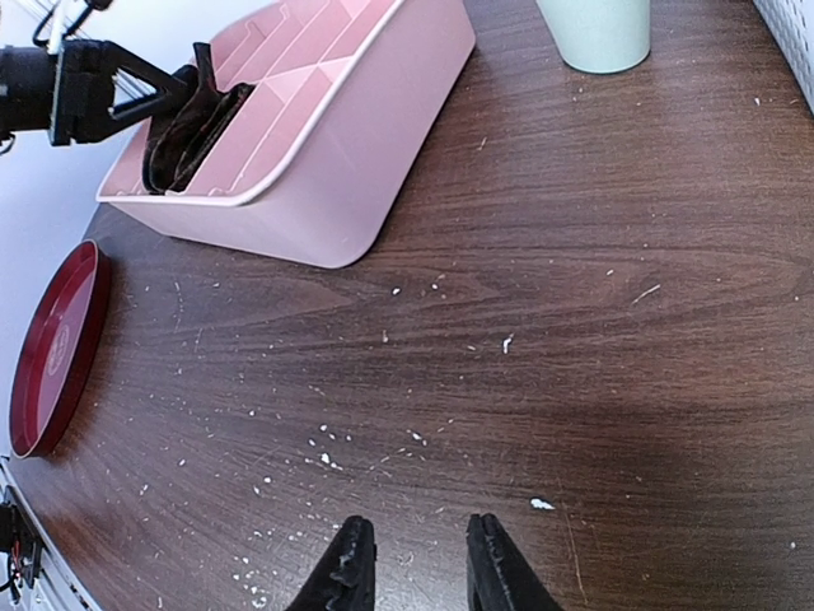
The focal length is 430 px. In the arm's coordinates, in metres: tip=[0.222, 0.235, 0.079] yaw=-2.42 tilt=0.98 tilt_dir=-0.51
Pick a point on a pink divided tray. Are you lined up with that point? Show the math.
Pink divided tray: at (300, 178)
Spot straight below the gripper: (503, 524)
Offset right in the picture: about -0.053 m
Offset up in the picture: about 0.136 m
Picture right, in the arm's axes = (cos(yaw), sin(yaw)) = (cos(-2.42), sin(-2.42)) = (-0.751, -0.661)
Picture up, in the arm's axes = (-sin(yaw), cos(yaw)) = (0.661, -0.751)
Move = offset right * picture right + offset up * picture up = -0.053 * (-0.751, -0.661) + 0.136 * (0.661, -0.751) = (0.130, -0.067) m
New position = tip + move = (0.222, 0.235) + (0.130, -0.067) = (0.352, 0.168) m
Distance to move = sqrt(0.130^2 + (-0.067)^2) = 0.146 m
Lined up (within 0.02 m)? 0.146 >= 0.02, so no
